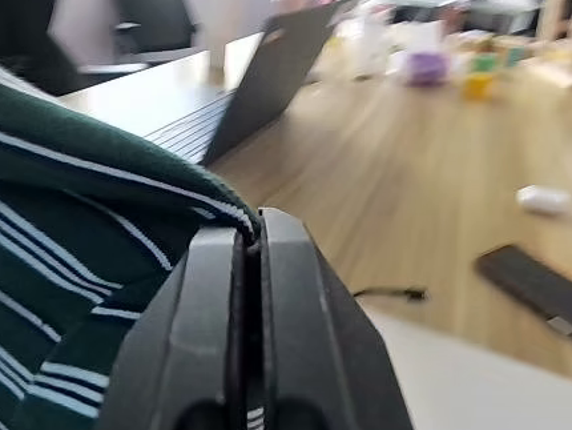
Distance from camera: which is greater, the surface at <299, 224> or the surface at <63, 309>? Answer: The farther one is the surface at <63, 309>.
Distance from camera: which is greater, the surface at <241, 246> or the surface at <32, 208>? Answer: The farther one is the surface at <32, 208>.
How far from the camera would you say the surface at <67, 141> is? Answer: The depth is 3.7 inches.
